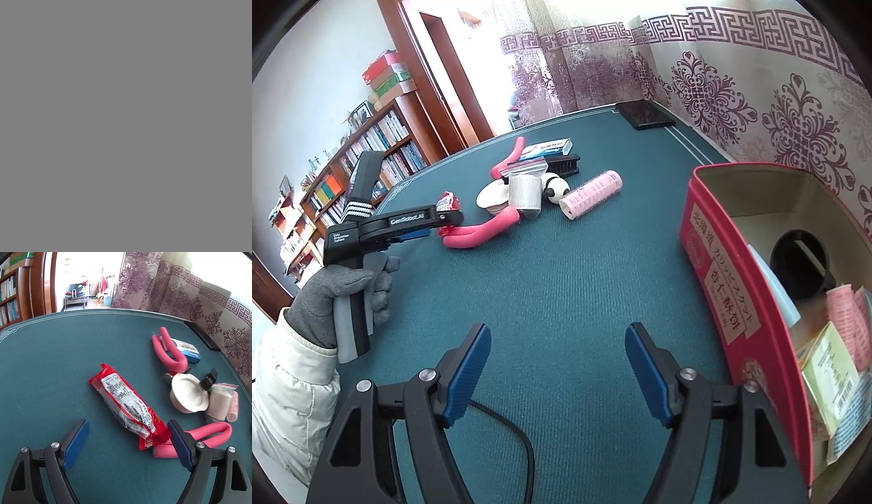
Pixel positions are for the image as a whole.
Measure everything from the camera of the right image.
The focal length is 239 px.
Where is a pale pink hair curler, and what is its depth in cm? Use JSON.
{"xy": [591, 190], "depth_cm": 23.5}
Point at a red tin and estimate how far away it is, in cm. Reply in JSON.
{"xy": [717, 272], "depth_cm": 12.1}
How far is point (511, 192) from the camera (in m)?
0.253
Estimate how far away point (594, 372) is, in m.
0.146
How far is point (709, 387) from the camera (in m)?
0.062
